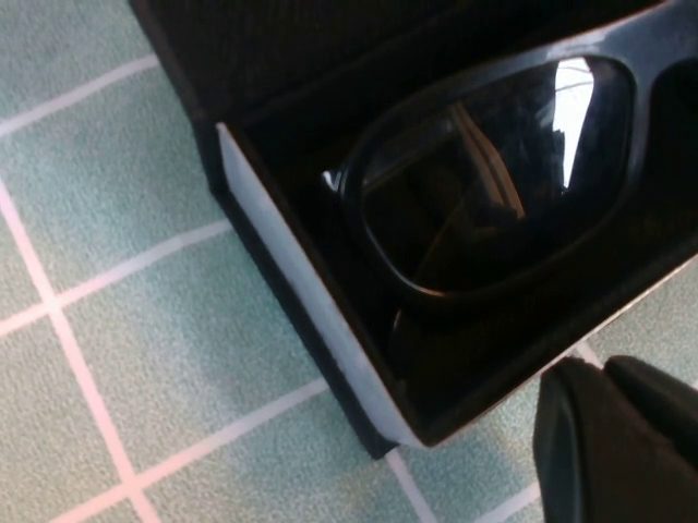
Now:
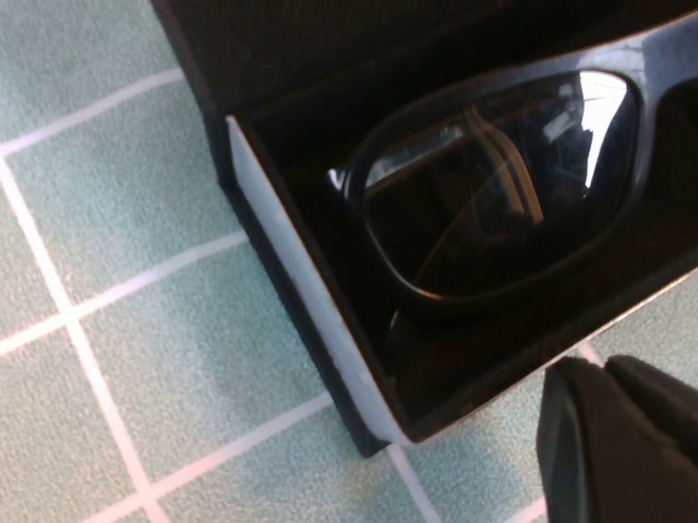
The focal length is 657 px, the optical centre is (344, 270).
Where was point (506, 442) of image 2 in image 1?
[495, 430]
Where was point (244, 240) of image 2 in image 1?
[230, 228]
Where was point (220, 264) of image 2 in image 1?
[206, 251]
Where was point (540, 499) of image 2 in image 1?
[530, 488]
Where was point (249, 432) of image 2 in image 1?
[236, 421]
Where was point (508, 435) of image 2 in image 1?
[498, 423]
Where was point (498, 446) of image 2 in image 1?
[488, 434]
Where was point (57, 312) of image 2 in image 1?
[40, 301]
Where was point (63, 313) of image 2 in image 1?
[46, 302]
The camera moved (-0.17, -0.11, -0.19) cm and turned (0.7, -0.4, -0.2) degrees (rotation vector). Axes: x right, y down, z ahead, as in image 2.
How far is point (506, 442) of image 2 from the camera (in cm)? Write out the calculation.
Same point in image 1: (495, 430)
Lens distortion: small
Corrected for the turn = (495, 430) rotated by (-0.7, 0.4, 0.2) degrees = (500, 439)
Disparity in x = 500 − 506 = -6 px, too small to triangulate
Depth by eye ≈ 14.7 cm
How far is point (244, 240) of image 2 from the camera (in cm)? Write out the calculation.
Same point in image 1: (230, 228)
Lens distortion: small
Corrected for the turn = (230, 228) rotated by (-0.7, 0.4, 0.2) degrees = (235, 236)
Disparity in x = 235 − 244 = -9 px, too small to triangulate
Depth by eye ≈ 15.4 cm
